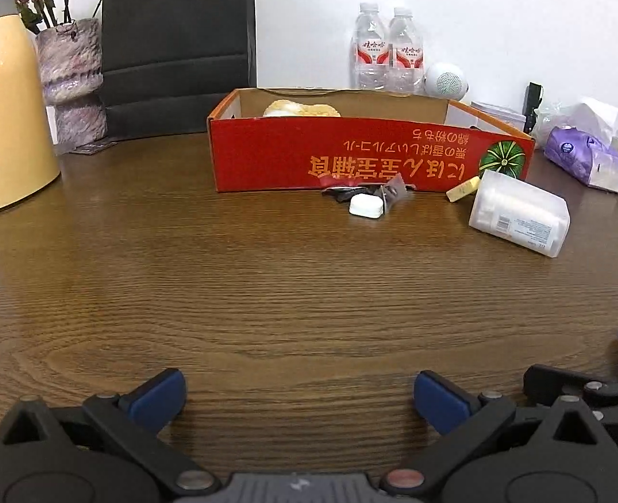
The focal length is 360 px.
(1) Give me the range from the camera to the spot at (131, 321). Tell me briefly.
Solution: Looks like 18.5 centimeters.
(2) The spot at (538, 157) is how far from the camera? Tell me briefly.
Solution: Roughly 54.2 centimeters.
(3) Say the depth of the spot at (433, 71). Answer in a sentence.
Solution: Its depth is about 56.4 centimeters.
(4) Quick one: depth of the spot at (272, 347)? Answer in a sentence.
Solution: I'd estimate 17.3 centimeters.
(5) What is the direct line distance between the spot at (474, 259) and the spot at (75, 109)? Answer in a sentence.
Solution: I'd say 64.6 centimeters.
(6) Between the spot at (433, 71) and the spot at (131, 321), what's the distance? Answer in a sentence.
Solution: The distance is about 61.8 centimeters.
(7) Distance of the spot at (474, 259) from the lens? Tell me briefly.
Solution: About 24.6 centimeters from the camera.
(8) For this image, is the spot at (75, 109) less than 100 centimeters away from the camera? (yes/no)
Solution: yes
